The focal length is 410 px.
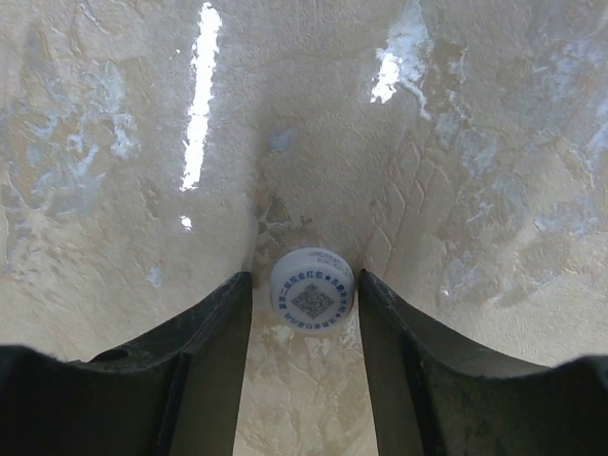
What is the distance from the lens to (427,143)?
0.432 ft

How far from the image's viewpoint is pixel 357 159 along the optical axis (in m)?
0.134

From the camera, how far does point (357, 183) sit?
0.137 meters

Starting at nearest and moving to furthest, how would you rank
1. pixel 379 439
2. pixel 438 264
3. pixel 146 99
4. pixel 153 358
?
1. pixel 153 358
2. pixel 379 439
3. pixel 146 99
4. pixel 438 264

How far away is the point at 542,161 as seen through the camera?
0.133m

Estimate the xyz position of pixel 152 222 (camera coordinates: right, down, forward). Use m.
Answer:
(-0.054, -0.002, 0.145)

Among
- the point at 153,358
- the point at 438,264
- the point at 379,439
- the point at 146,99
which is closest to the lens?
the point at 153,358

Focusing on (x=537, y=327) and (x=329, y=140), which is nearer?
(x=329, y=140)

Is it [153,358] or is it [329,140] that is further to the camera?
[329,140]

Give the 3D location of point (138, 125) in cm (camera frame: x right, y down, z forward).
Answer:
(-5.4, -3.3, 13.2)

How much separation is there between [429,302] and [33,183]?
15.0 centimetres

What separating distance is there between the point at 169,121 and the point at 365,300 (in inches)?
3.35

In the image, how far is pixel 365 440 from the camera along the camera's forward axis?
0.184m

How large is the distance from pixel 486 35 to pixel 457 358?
0.098 m

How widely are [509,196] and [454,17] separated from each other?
0.200 ft

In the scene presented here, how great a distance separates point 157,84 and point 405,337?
10.4cm

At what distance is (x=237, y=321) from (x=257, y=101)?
6.9cm

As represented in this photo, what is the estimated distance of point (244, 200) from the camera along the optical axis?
0.141 m

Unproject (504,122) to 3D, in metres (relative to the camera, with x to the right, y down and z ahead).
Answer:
(0.065, -0.034, 0.129)

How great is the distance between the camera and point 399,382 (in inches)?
3.25

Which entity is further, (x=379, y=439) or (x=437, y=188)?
(x=437, y=188)

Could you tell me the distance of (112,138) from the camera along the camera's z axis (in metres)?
0.133

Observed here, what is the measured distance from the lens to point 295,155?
0.134 meters
